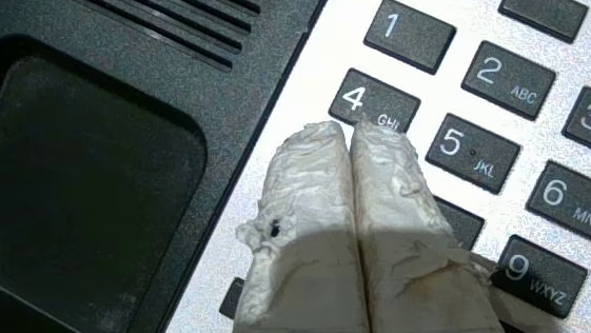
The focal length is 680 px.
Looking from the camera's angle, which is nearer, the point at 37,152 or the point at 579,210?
the point at 579,210

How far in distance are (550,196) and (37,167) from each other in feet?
0.34

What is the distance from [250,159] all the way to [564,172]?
2.22 inches

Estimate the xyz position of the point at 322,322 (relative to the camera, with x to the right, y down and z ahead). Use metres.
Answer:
(0.003, 0.018, 0.080)

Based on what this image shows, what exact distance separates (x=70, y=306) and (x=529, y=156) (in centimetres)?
9.7

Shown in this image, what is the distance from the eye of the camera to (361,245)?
95 mm

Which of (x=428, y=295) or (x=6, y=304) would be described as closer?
(x=428, y=295)

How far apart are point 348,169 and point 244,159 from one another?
3.0 centimetres

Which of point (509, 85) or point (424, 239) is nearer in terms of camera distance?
point (424, 239)

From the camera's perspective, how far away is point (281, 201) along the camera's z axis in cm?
9.8

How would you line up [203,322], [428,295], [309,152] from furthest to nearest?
1. [203,322]
2. [309,152]
3. [428,295]

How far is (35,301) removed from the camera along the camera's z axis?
146mm

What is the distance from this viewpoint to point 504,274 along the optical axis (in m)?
0.12

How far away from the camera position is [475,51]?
0.417 ft

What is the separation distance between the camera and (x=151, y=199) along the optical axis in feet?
0.46

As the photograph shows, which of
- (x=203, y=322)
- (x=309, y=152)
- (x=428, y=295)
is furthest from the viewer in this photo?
(x=203, y=322)

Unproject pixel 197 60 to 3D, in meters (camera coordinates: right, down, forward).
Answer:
(-0.019, -0.020, 0.133)

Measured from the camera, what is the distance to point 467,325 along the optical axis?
0.08 metres

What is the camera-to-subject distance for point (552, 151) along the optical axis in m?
0.12

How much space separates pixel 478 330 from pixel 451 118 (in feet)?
0.17

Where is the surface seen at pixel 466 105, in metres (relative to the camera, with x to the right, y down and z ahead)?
(0.031, -0.011, 0.126)

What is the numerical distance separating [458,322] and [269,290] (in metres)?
0.02

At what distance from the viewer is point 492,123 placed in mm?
125
